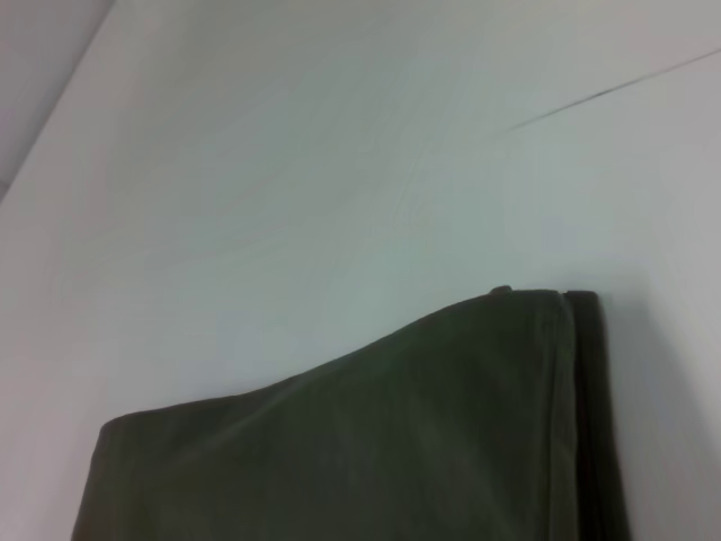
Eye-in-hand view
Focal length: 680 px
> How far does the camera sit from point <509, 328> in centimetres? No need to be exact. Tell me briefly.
Its depth is about 26 centimeters.
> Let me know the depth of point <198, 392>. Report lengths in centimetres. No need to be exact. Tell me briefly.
Maybe 36 centimeters.
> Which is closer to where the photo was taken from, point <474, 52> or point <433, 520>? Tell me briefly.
The closer one is point <433, 520>.
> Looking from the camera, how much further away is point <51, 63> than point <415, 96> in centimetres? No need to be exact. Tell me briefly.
Roughly 53 centimeters farther from the camera.
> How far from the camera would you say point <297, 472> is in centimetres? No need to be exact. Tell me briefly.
Maybe 29 centimeters.
